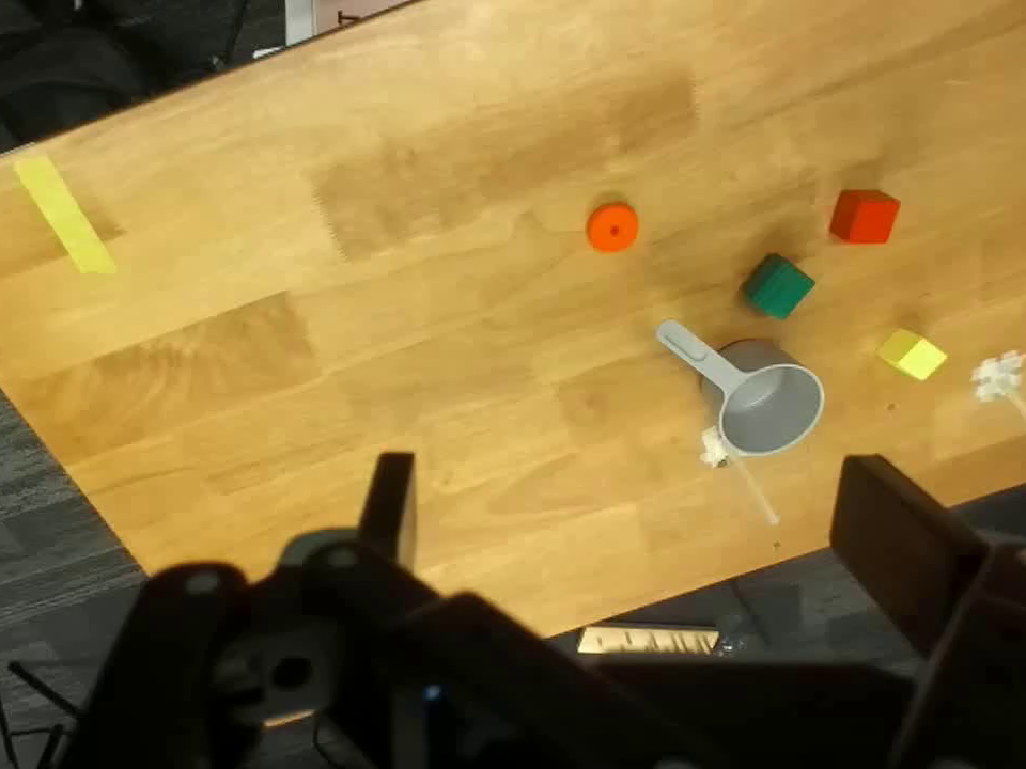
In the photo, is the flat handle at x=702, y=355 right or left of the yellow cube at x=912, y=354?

left

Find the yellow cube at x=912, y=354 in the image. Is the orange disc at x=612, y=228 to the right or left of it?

left

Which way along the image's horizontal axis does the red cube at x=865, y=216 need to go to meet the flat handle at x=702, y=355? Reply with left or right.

left

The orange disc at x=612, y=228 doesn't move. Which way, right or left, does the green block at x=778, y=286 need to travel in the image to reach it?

left

